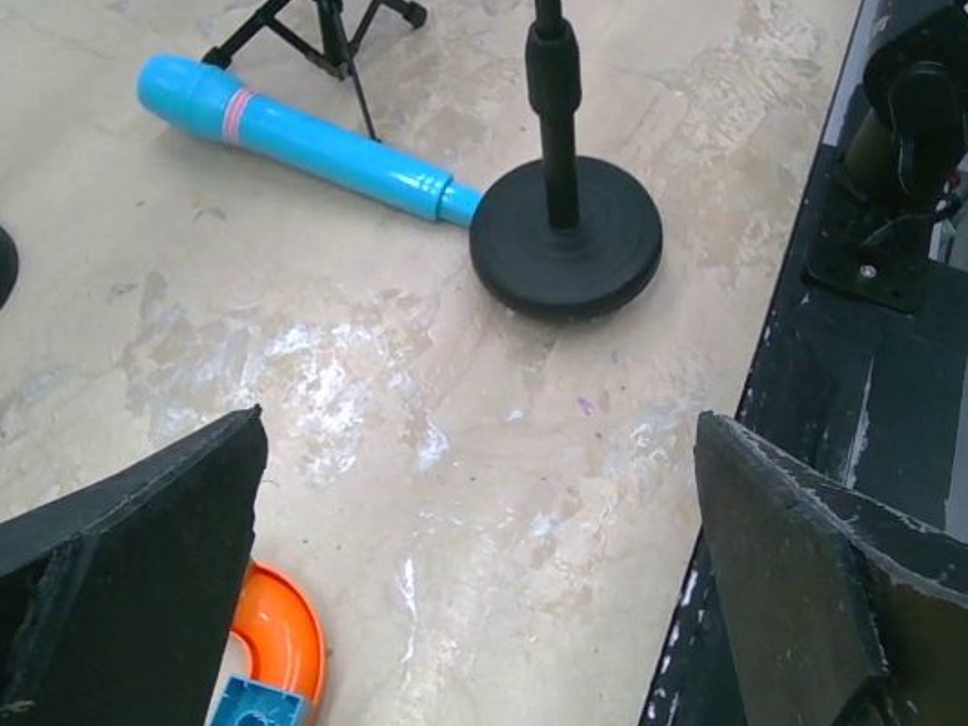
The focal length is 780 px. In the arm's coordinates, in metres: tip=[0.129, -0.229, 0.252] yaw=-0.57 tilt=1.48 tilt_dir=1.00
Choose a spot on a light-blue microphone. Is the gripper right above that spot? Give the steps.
Light-blue microphone: pixel (295, 139)
Where the gripper would land: (474, 680)
Gap right in the image ≈ -0.120 m
Gap up in the image ≈ 0.297 m
Image right, in the arm's axes = (cos(yaw), sin(yaw)) = (cos(-0.57), sin(-0.57)) = (0.842, -0.540)
Image up, in the arm's axes = (-sin(yaw), cos(yaw)) = (0.540, 0.842)
Move = gap right × image right + gap up × image up = -0.120 × (0.842, -0.540) + 0.297 × (0.540, 0.842) = (0.059, 0.315) m
New position = tip + move = (0.129, -0.229) + (0.059, 0.315) = (0.188, 0.086) m
Distance to move = √(0.059² + 0.315²) = 0.320 m
Lined up (within 0.02 m)? 0.320 ≥ 0.02, so no
